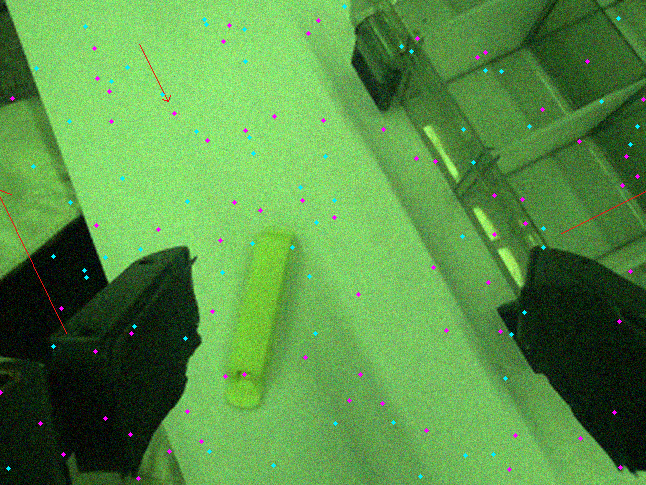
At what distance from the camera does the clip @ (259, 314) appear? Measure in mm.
159
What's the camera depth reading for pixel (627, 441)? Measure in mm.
64
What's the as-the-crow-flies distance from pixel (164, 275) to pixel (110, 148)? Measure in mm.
130
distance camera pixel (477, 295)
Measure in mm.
171
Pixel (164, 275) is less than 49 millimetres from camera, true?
no
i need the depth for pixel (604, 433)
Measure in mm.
69
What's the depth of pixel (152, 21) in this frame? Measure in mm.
202
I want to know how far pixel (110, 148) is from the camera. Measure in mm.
188
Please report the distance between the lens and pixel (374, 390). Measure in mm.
163
